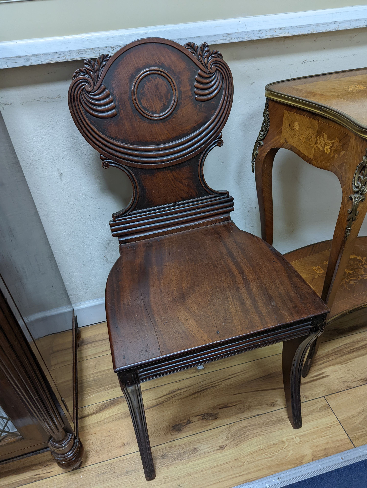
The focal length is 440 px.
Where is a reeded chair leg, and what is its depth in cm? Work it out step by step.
Location: (138, 419)
Opposite edges: (128, 373), (151, 479)
Size in pixels = sqrt((151 - 128)**2 + (479 - 373)**2) = 108 px
True size ~ 22.9 cm
Depth = focal length * true size / size in pixels = 440 * 22.9 / 108 = 93.3 cm
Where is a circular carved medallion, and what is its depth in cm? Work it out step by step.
Location: (154, 93)
Opposite edges: (149, 68), (159, 118)
Size in pixels = sqrt((159 - 149)**2 + (118 - 68)**2) = 51 px
True size ~ 12.0 cm
Depth = focal length * true size / size in pixels = 440 * 12.0 / 51 = 103.5 cm
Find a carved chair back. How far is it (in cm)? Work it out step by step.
Location: (156, 130)
Opposite edges: (142, 39), (174, 231)
Size in pixels = sqrt((174 - 142)**2 + (231 - 39)**2) = 195 px
True size ~ 46.1 cm
Depth = focal length * true size / size in pixels = 440 * 46.1 / 195 = 104.0 cm
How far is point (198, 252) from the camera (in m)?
1.05
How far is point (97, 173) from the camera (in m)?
1.21
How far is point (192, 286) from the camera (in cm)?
96.0
